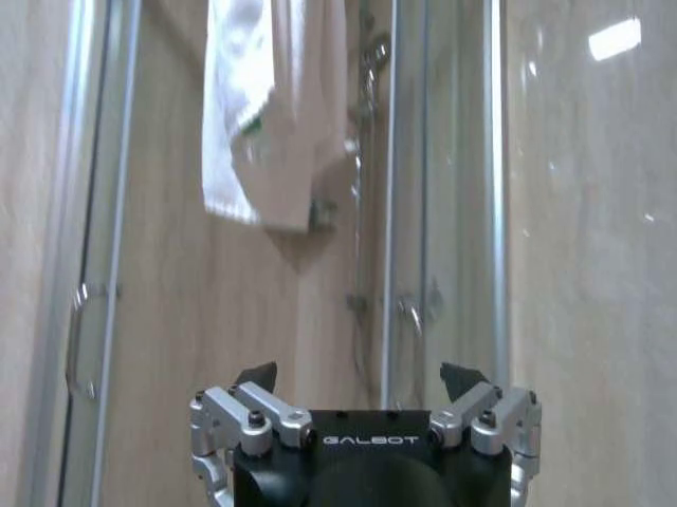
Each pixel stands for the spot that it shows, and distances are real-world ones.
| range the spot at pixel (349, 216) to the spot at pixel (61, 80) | 924 millimetres. |
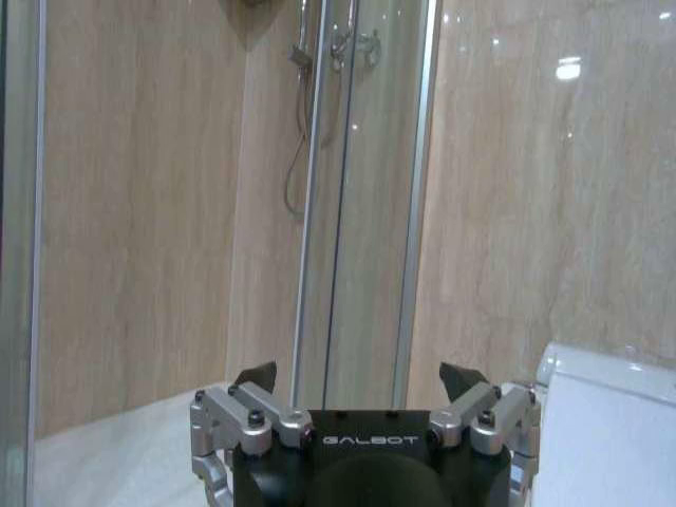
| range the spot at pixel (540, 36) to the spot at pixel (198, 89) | 1176 millimetres. |
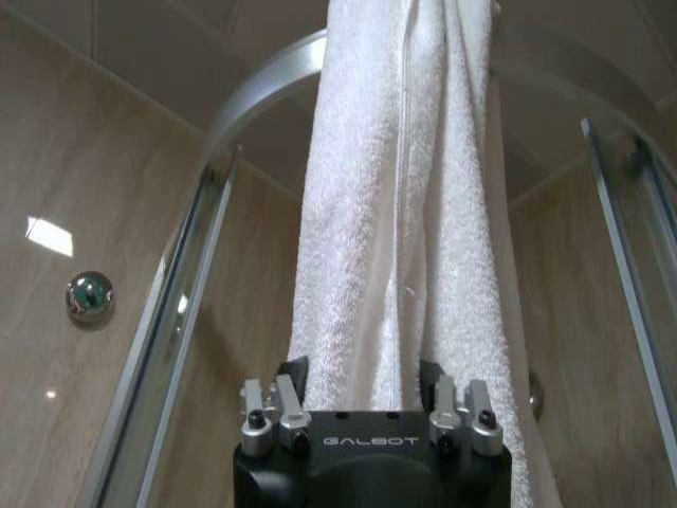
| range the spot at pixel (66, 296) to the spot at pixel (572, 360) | 1055 millimetres. |
